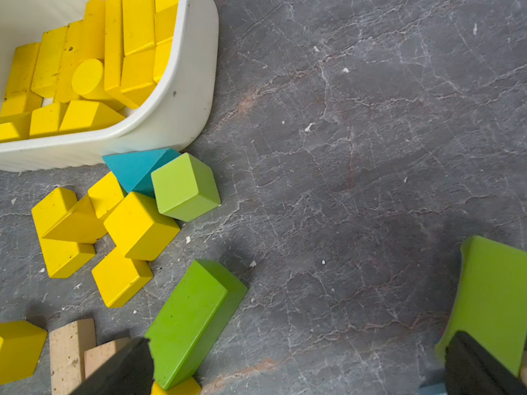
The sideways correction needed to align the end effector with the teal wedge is 0.108 m to the left.
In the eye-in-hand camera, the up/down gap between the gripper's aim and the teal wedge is 0.002 m up.
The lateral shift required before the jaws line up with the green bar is 0.058 m to the left.
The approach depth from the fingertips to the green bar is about 0.063 m.
